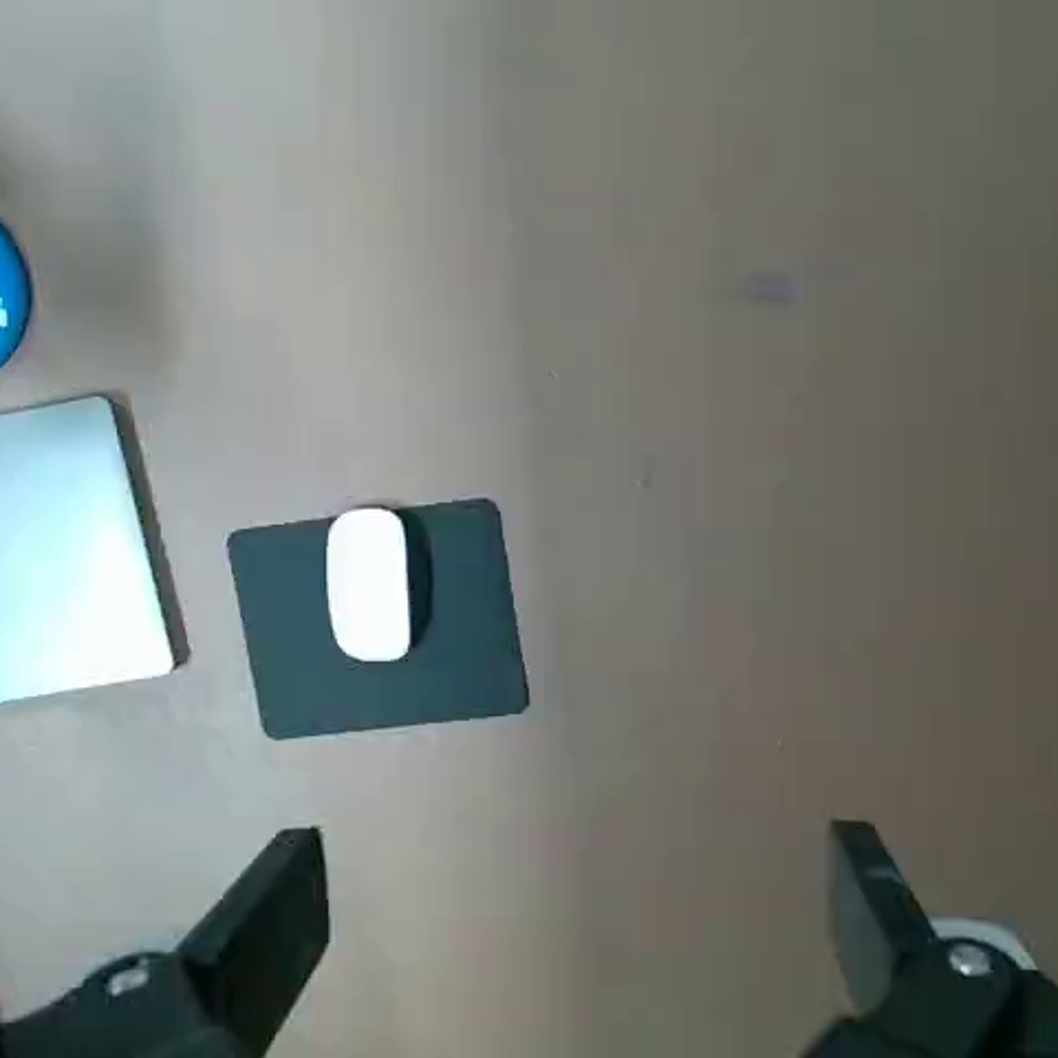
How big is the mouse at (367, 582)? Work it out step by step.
True size: about 11.3 cm
Edges: (364, 508), (371, 662)
Apparent size = sqrt((371 - 364)^2 + (662 - 508)^2) = 154 px
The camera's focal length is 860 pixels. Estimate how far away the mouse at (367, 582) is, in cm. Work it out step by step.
Distance = focal length * true size / apparent size = 860 * 11.3 / 154 = 63.1 cm
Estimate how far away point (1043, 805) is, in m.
0.624
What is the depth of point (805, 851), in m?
0.639
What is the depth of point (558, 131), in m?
0.579
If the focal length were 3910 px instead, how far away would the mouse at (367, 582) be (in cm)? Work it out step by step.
Distance = focal length * true size / apparent size = 3910 * 11.3 / 154 = 286.9 cm
